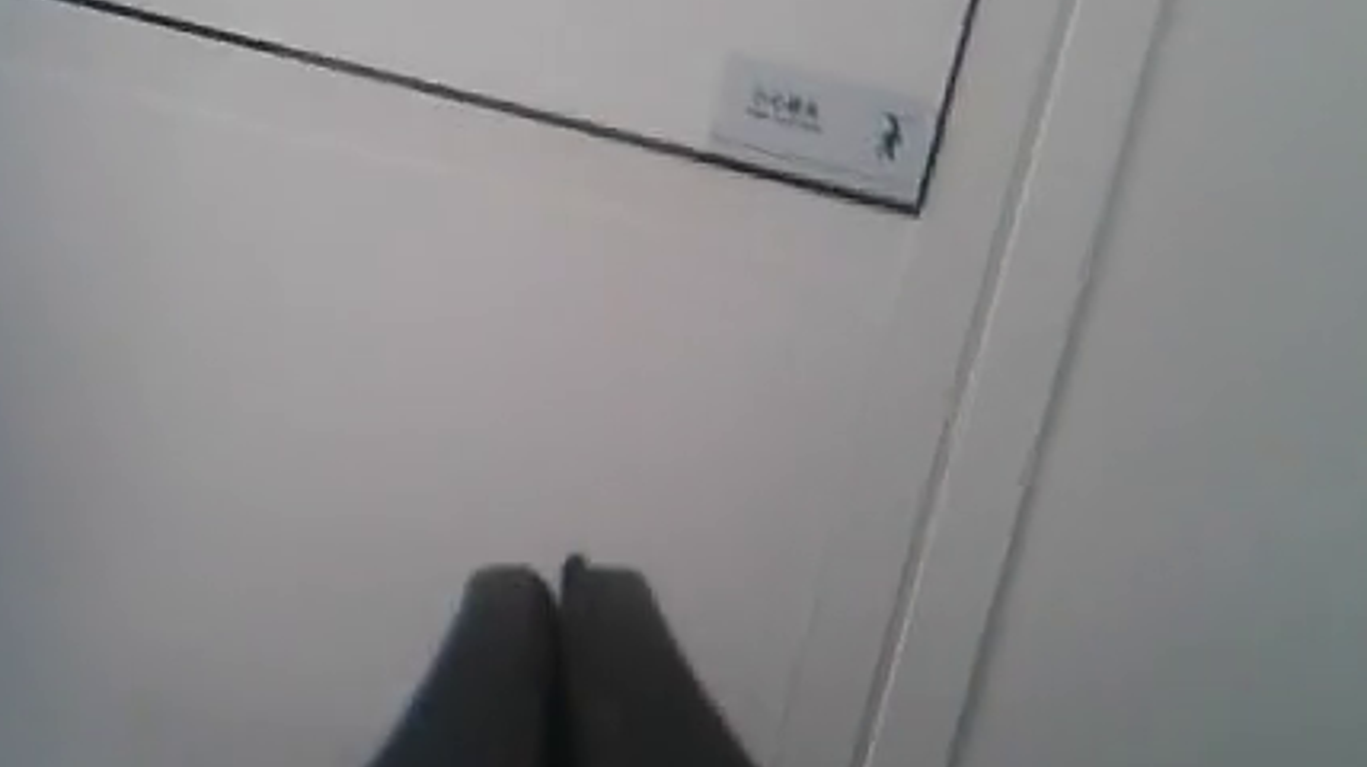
Q: the depth at the small label? Tell me briefly.
A: Depth: 45.0 inches.
Q: So how long's the small label? Tell me briefly.
A: About 6.1 inches.
Q: how wide would u say the small label is
Tell me briefly.
A: About 2.9 inches.
